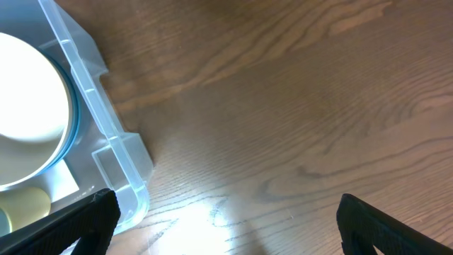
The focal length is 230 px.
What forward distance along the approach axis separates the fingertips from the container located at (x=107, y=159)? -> 21.9 cm
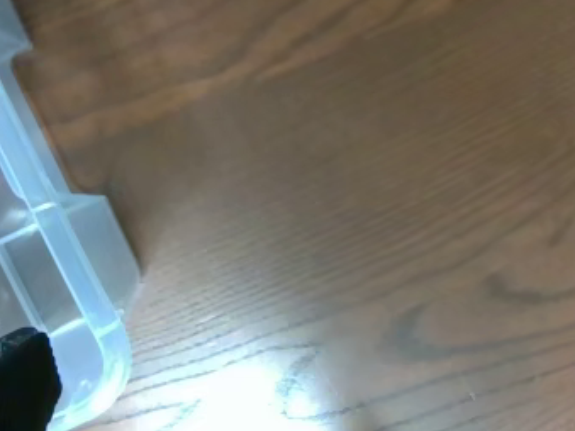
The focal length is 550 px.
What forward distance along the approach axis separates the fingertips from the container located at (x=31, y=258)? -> 21.9 cm
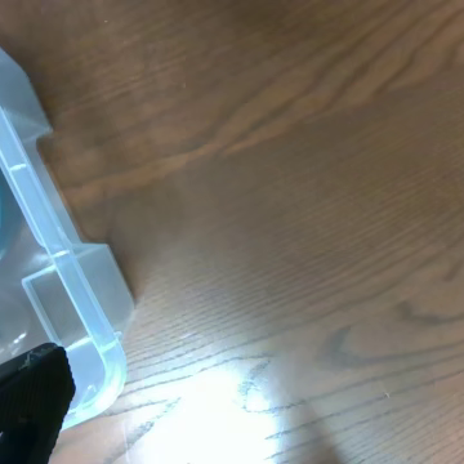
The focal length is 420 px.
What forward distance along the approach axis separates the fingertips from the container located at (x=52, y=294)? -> 21.8 cm
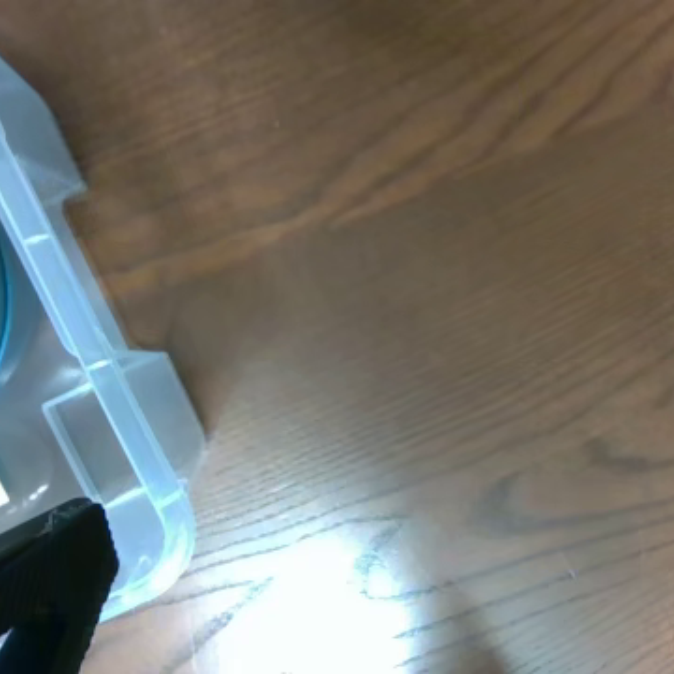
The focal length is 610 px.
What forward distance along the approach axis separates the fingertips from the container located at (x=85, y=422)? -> 21.9 cm
